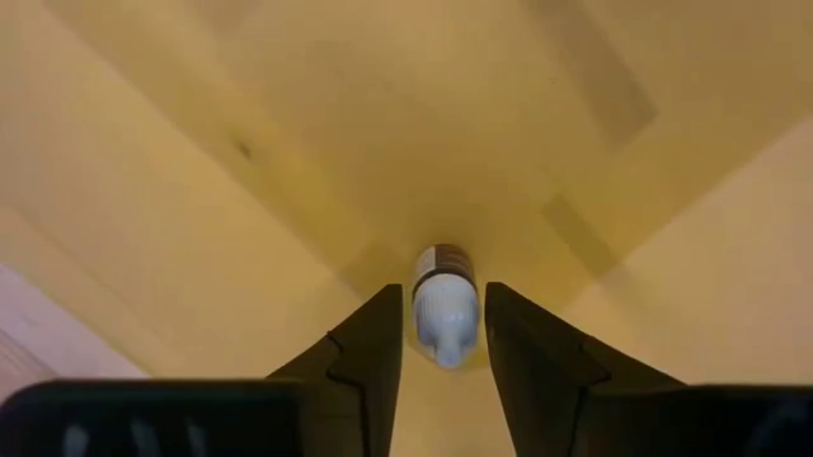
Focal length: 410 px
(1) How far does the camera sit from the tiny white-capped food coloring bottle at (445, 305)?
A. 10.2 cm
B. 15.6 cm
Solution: A.
